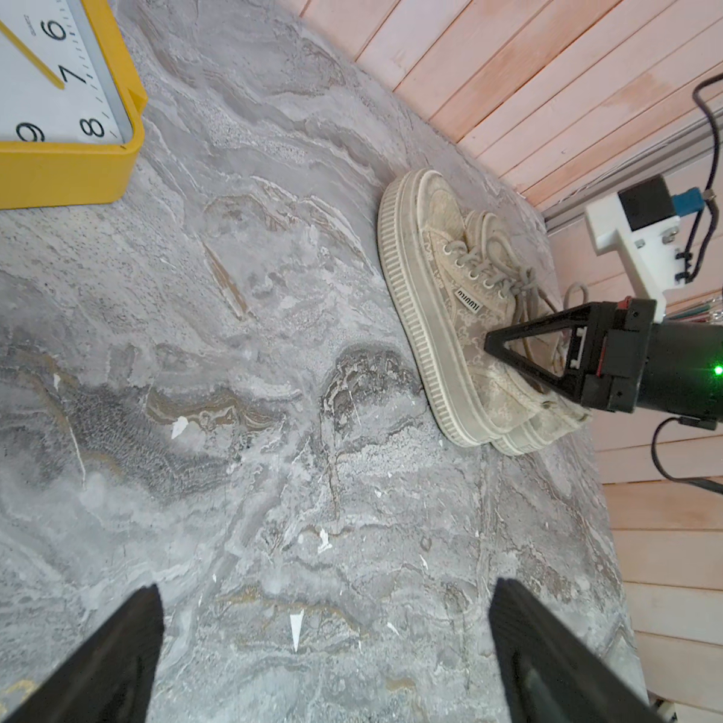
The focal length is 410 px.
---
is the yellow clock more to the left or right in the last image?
Left.
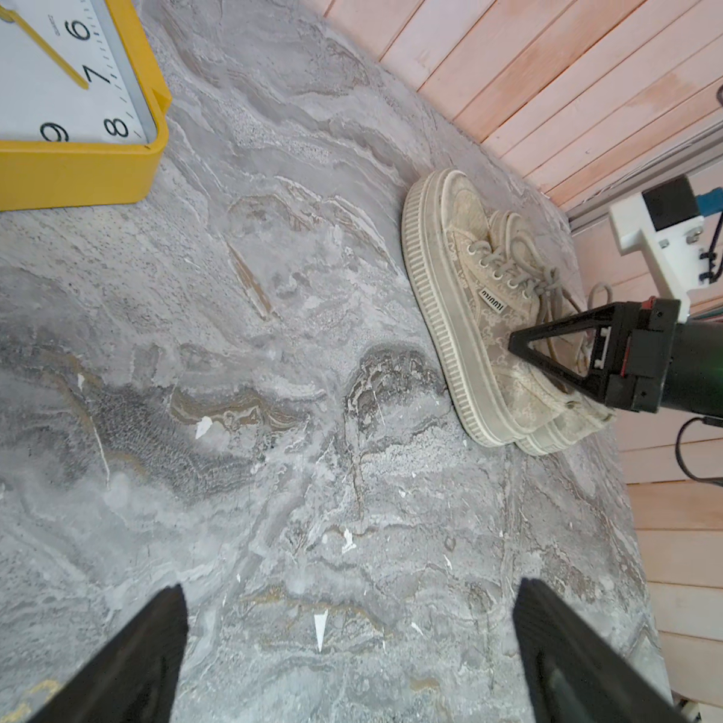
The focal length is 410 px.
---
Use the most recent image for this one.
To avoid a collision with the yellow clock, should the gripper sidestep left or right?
Right.
